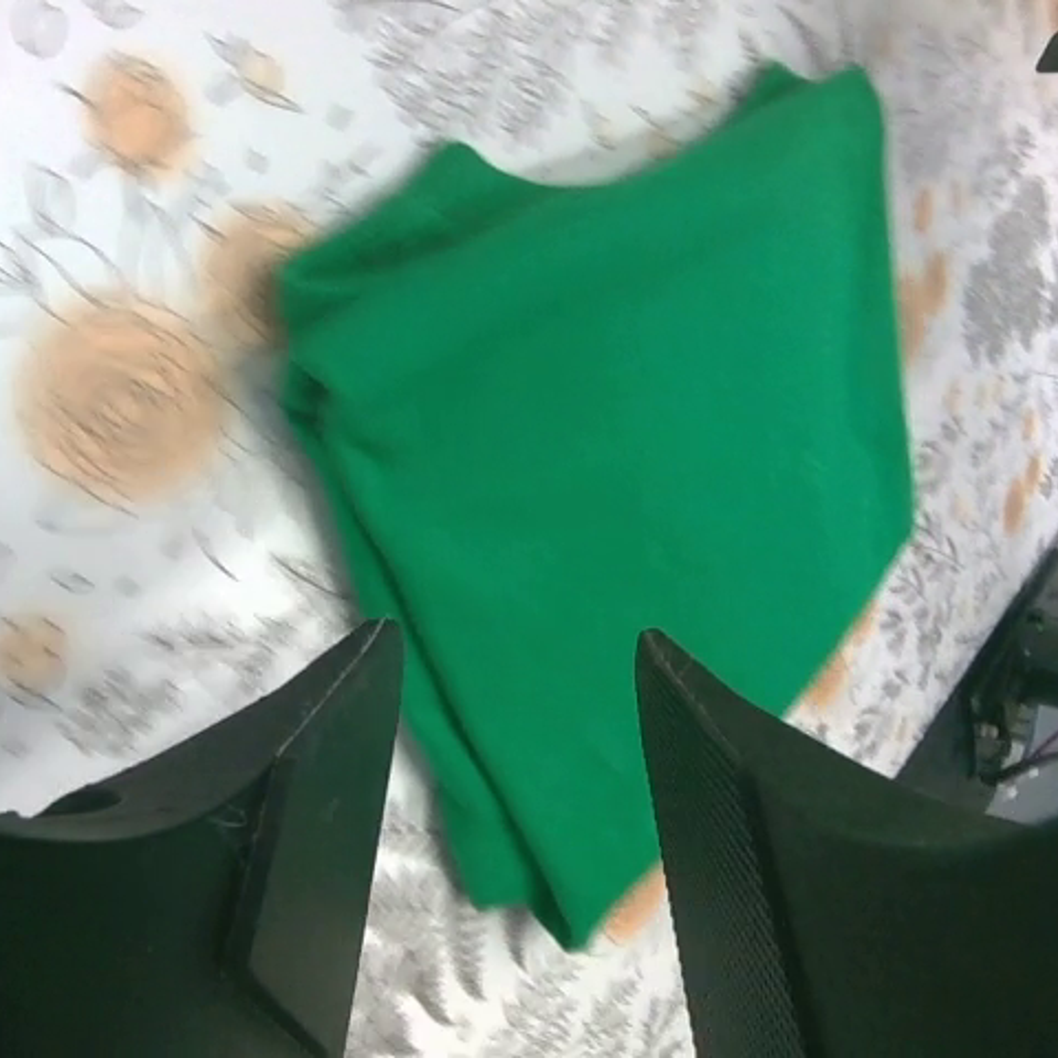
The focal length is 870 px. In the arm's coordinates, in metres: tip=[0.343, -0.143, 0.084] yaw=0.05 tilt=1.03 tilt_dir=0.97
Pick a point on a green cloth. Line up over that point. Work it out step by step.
Green cloth: at (596, 417)
Going straight down, the gripper lands at: (291, 584)
Offset right in the image ≈ 0.083 m
Offset up in the image ≈ 0.038 m
Image right, in the arm's axes = (cos(yaw), sin(yaw)) = (cos(0.05), sin(0.05)) = (0.999, 0.050)
Image up, in the arm's axes = (-sin(yaw), cos(yaw)) = (-0.050, 0.999)
Move = offset right × image right + offset up × image up = 0.083 × (0.999, 0.050) + 0.038 × (-0.050, 0.999) = (0.081, 0.042) m
Goal = tip + move = (0.343, -0.143) + (0.081, 0.042) = (0.424, -0.101) m
Length of the move = √(0.081² + 0.042²) = 0.091 m
Lined up already (within 0.02 m)? 0.091 ≥ 0.02, so no
